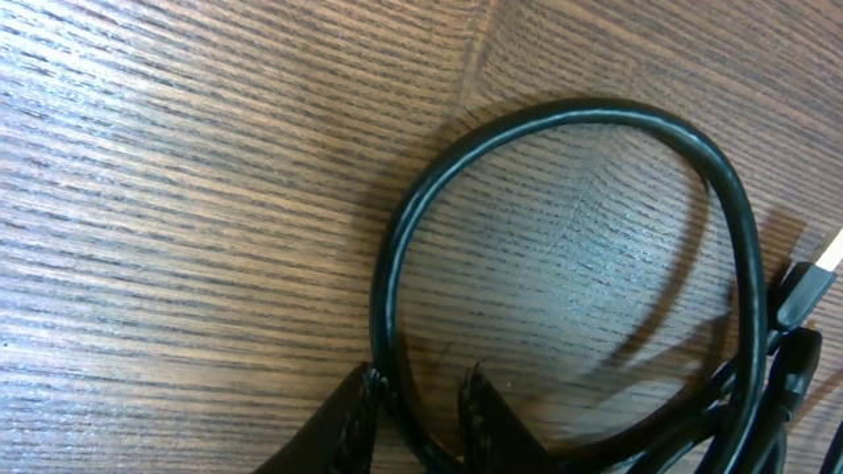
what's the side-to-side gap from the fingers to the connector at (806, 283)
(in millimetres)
Estimate: 110 mm to the right.

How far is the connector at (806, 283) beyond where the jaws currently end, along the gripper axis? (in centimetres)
3.2 cm ahead.

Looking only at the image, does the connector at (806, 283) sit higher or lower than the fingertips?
The connector at (806, 283) is higher in the image.

